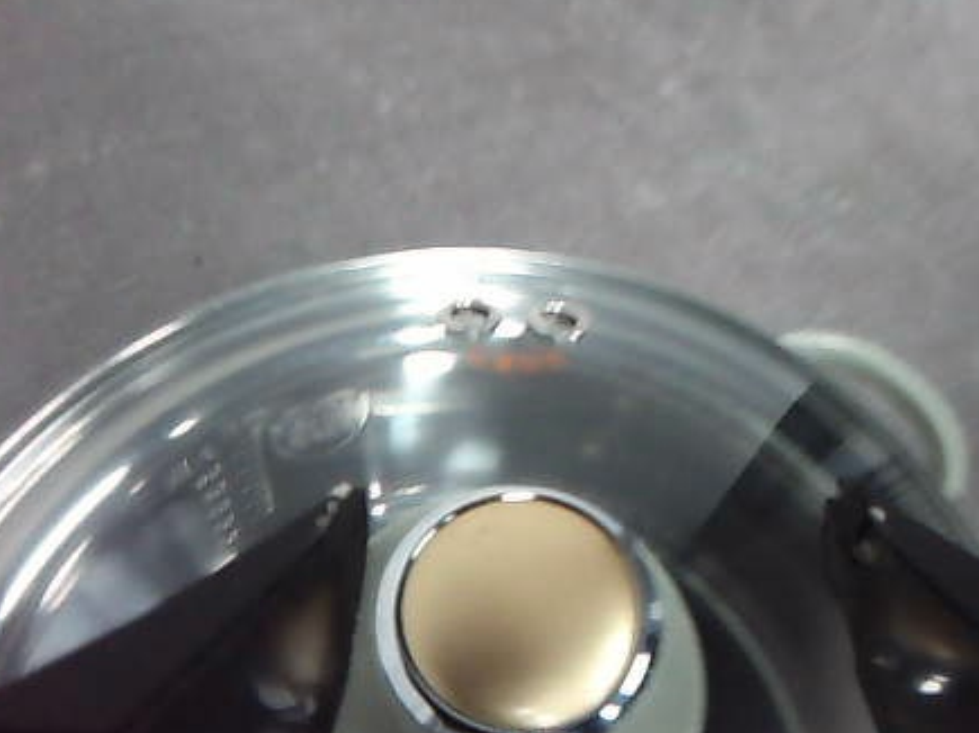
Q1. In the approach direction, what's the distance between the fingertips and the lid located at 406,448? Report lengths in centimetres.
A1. Roughly 13.5 centimetres.

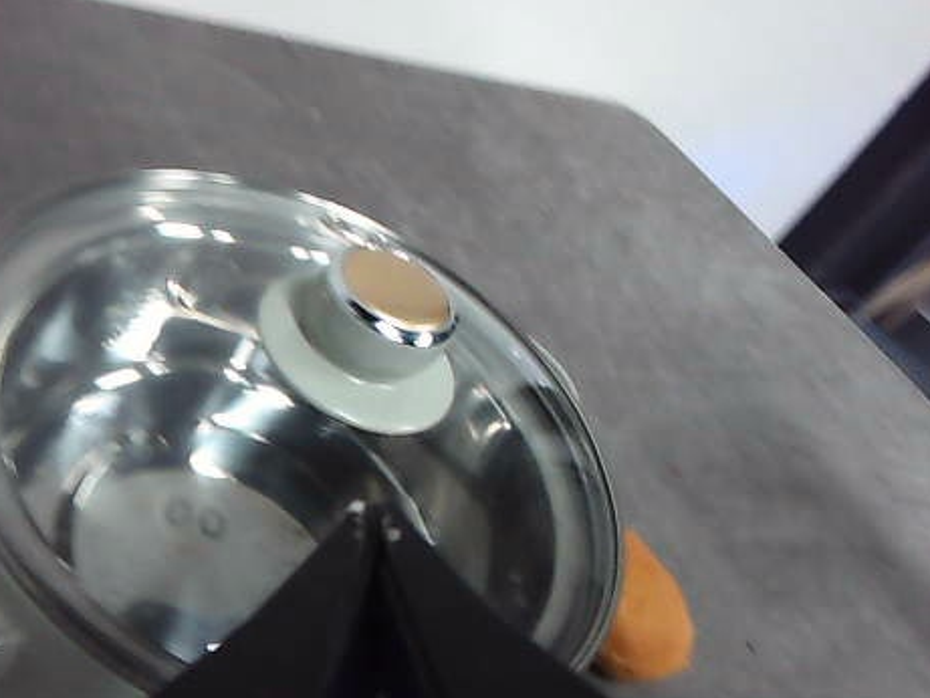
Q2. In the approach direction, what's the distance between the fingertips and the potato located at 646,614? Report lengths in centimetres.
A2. Roughly 28.2 centimetres.

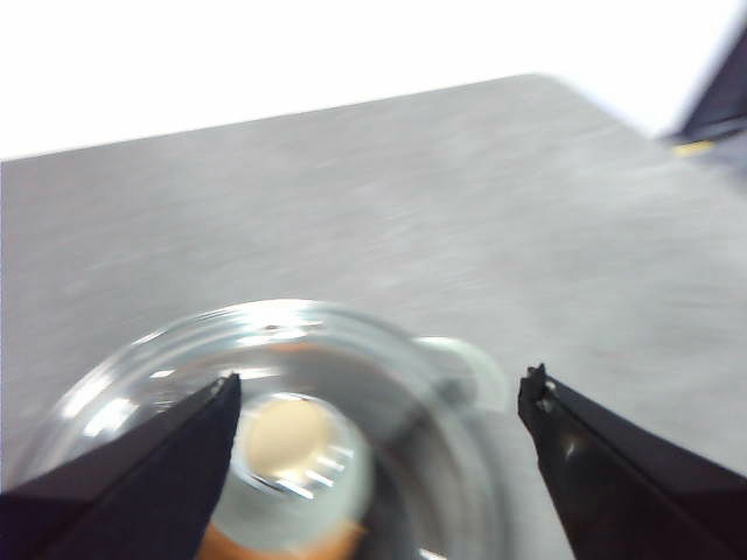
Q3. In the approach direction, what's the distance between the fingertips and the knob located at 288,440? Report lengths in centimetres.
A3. Roughly 6.1 centimetres.

